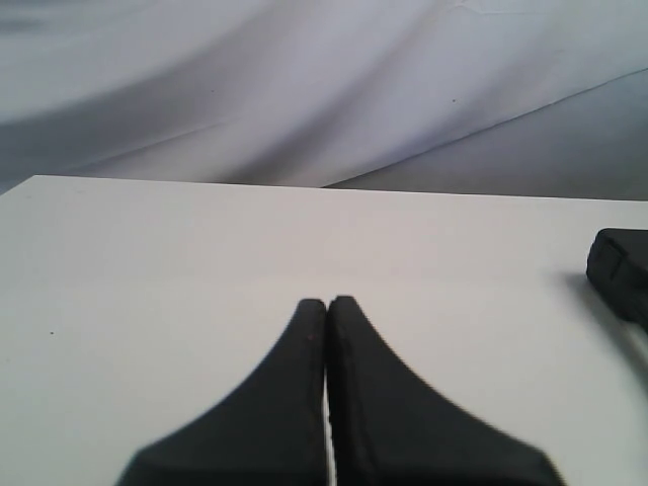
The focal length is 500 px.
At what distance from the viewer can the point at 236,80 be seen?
893 mm

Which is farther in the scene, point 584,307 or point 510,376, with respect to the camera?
point 584,307

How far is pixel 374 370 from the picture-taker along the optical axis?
0.083m

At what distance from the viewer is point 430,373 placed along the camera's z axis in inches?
15.20

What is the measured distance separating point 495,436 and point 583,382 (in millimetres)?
374

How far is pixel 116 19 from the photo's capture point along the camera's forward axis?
2.909 feet

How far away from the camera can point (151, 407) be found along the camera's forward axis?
35.6cm

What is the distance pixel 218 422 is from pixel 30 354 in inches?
16.25

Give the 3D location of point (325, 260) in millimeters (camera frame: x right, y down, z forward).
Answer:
(3, 43, 535)

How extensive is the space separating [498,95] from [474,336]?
0.594m

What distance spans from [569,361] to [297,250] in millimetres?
284

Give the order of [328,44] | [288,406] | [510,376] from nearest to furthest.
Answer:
[288,406]
[510,376]
[328,44]

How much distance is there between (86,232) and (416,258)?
38.4 centimetres

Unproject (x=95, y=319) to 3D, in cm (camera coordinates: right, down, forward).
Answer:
(-20.1, 8.8, 44.5)

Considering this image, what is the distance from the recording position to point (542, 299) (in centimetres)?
47.5

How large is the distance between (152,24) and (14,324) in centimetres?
61.6

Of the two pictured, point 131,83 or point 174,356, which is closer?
point 174,356

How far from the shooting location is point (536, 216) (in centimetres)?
63.7

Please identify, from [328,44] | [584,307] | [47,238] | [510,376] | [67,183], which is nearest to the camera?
[510,376]

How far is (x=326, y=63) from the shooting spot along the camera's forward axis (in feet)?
2.868

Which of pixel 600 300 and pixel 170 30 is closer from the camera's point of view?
pixel 600 300

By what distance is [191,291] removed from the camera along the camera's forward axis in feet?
1.587

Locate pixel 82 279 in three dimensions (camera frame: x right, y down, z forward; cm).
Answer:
(-23.9, 5.9, 50.1)
